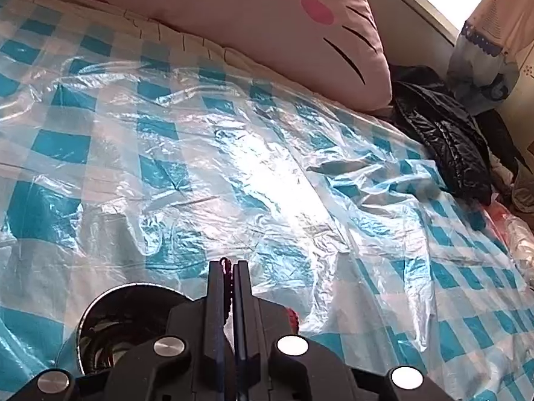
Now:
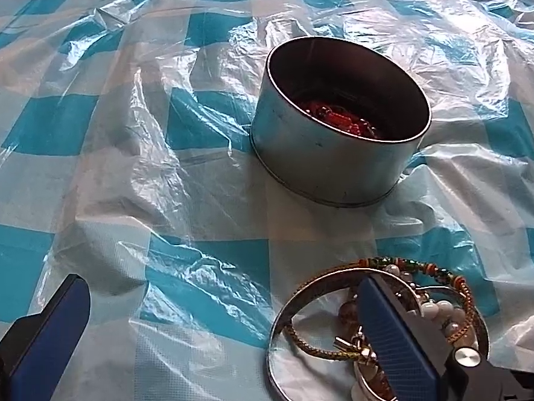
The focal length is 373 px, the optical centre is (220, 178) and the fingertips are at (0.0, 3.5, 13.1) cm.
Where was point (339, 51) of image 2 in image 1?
[157, 297]
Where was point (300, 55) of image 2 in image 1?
[114, 302]
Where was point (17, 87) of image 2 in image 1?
out of view
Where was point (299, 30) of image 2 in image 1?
[126, 233]
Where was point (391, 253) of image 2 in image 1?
out of view
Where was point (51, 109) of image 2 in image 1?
out of view
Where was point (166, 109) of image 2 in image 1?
out of view
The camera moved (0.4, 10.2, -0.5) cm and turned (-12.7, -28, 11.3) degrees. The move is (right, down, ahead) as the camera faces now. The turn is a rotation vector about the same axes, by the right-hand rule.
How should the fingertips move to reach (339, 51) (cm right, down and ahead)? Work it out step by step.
Match in image 1: (157, 297)
Lens distortion: too large to triangulate
Estimated depth ≈ 22.5 cm
Right of the camera ≈ 7.8 cm
Down from the camera ≈ -8.3 cm
Offset = (right, down, depth) - fingertips = (7.8, -8.3, 22.5) - (0.0, 3.5, 13.1) = (7.8, -11.8, 9.4) cm
Between the fingers? no
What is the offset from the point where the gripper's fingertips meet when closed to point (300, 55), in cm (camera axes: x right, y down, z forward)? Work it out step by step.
Match in image 1: (114, 302)
Lens distortion: too large to triangulate
Estimated depth ≈ 22.1 cm
Right of the camera ≈ 5.0 cm
Down from the camera ≈ -7.7 cm
Offset = (right, down, depth) - fingertips = (5.0, -7.7, 22.1) - (0.0, 3.5, 13.1) = (5.0, -11.2, 9.0) cm
Between the fingers? no
